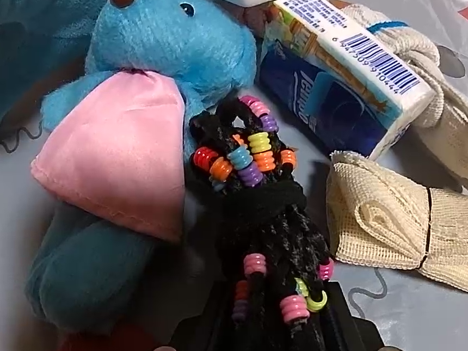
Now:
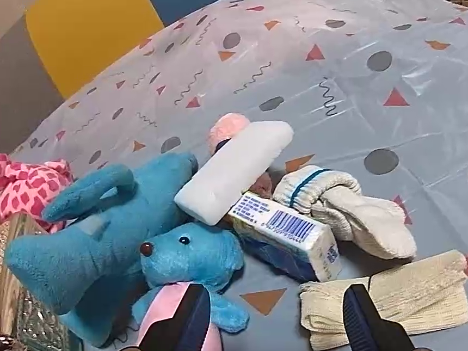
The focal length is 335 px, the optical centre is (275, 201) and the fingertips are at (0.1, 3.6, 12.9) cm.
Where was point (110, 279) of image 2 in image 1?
[28, 38]
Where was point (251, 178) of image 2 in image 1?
out of view
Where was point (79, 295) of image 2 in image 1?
out of view
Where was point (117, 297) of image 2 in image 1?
[26, 75]
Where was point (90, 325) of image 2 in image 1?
out of view
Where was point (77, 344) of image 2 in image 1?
out of view
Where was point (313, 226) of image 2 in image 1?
[416, 81]
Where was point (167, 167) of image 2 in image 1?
out of view
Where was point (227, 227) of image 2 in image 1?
[255, 23]
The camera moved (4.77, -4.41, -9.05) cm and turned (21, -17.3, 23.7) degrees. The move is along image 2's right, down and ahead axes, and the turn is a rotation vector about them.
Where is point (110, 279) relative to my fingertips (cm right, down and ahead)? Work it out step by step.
In image 1: (28, 38)
Lens distortion: too large to triangulate
Depth ≈ 22.4 cm
Right of the camera ≈ -12.3 cm
Down from the camera ≈ 5.8 cm
From the fingertips = (right, down, depth) − fingertips = (-12.3, 5.8, 22.4) − (0.1, 3.6, 12.9) = (-12.4, 2.2, 9.5) cm
Between the fingers? no
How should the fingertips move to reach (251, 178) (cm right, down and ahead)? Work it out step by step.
In image 1: out of view, so can't triangulate
Depth ≈ 23.9 cm
Right of the camera = (x − centre x) × depth ÷ focal length = (251 − 275) × 23.9 ÷ 335 = -1.7 cm
Down from the camera = (y − centre y) × depth ÷ focal length = (178 − 201) × 23.9 ÷ 335 = -1.6 cm
From the fingertips = (right, down, depth) − fingertips = (-1.7, -1.6, 23.9) − (0.1, 3.6, 12.9) = (-1.8, -5.2, 11.0) cm
Between the fingers? no
